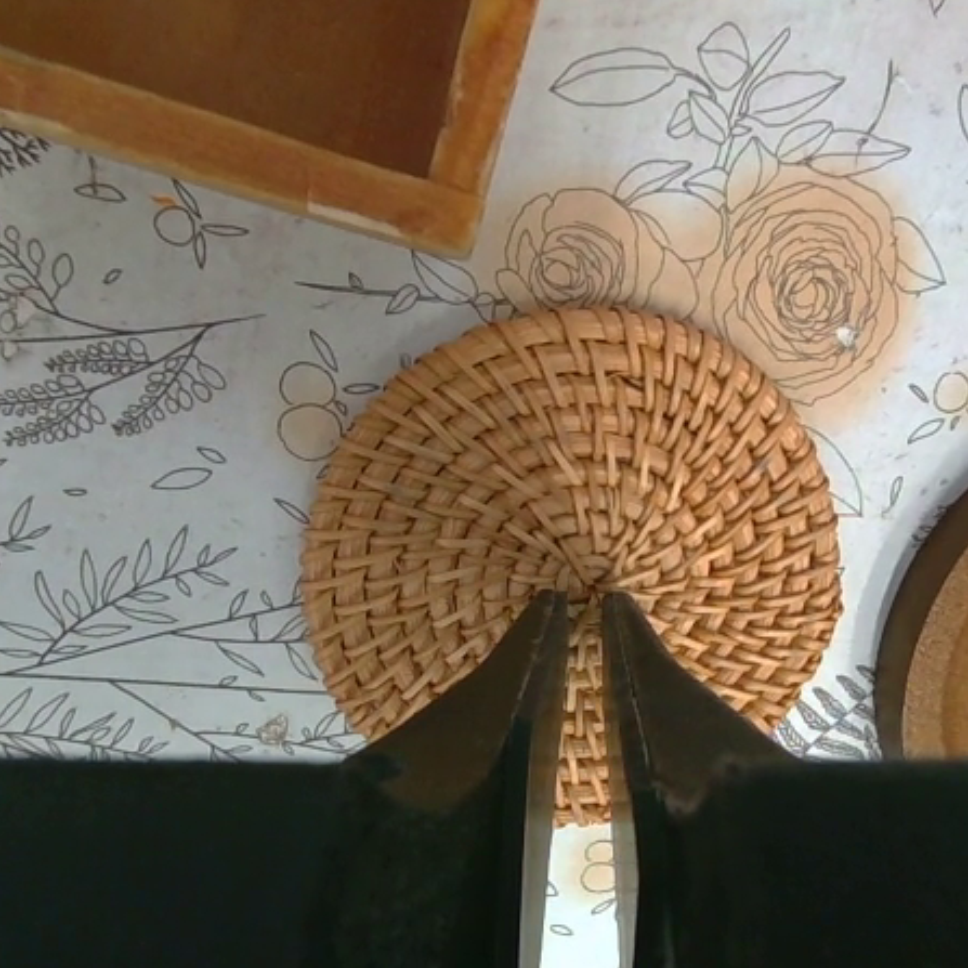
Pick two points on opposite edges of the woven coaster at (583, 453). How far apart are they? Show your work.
True size ≈ 9.7 cm
Opposite edges: (341, 446), (817, 660)
Apparent size = √((817 - 341)² + (660 - 446)²) = 522 px
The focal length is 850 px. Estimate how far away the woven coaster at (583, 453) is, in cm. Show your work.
Depth = focal length · true size / apparent size = 850 · 9.7 / 522 = 15.8 cm
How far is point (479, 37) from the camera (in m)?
0.086
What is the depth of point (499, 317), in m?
0.140
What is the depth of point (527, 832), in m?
0.082
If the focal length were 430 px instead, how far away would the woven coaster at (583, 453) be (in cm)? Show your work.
Depth = focal length · true size / apparent size = 430 · 9.7 / 522 = 8.0 cm
